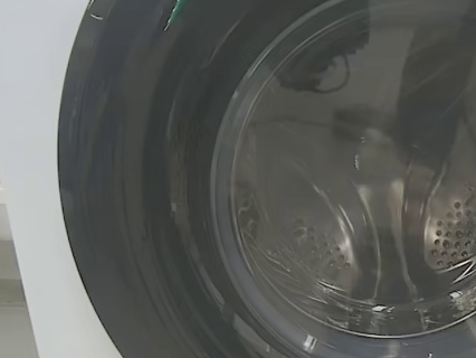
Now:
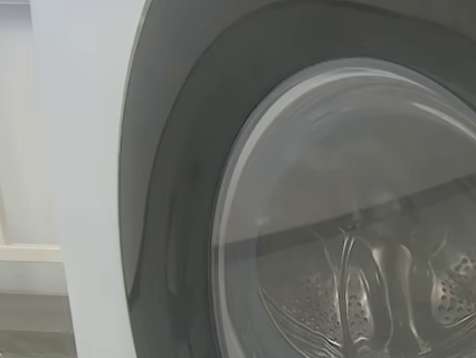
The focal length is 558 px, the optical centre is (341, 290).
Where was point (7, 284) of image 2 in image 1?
out of view
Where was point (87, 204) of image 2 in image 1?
[29, 131]
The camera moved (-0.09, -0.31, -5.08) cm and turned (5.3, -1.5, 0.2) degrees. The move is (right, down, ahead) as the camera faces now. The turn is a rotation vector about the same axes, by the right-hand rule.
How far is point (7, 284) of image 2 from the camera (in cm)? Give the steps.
Same point in image 1: out of view, so can't triangulate
Estimated depth ≈ 134.5 cm
